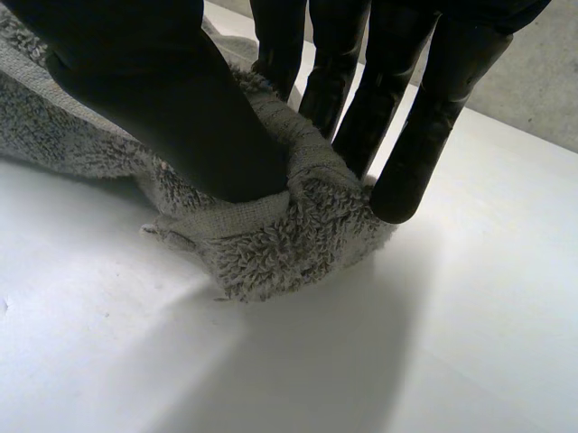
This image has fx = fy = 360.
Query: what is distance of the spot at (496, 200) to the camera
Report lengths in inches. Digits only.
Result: 14.0
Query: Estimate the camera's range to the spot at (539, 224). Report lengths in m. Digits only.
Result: 0.348
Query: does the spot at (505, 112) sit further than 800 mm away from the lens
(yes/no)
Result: No.
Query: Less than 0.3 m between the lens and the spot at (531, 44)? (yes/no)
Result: No.
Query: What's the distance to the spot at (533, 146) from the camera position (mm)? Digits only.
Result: 502
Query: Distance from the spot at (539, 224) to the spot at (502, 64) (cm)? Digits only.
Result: 32.2
